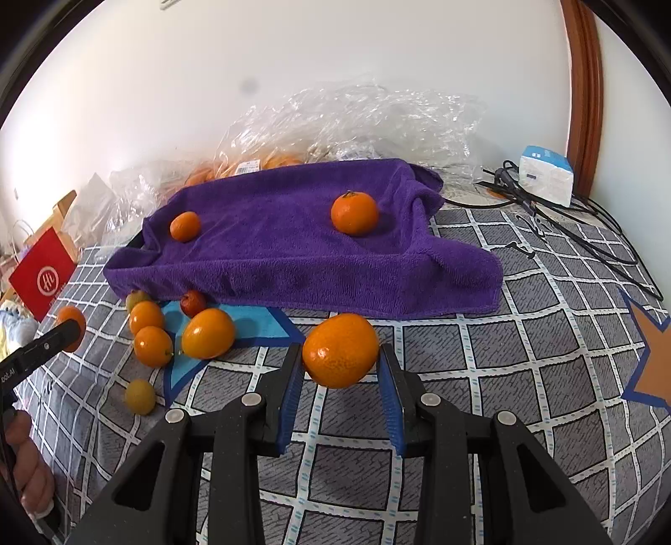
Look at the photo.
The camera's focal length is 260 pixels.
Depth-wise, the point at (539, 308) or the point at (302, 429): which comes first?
the point at (302, 429)
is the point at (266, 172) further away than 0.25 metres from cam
yep
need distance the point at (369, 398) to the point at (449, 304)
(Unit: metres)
approximately 0.080 metres
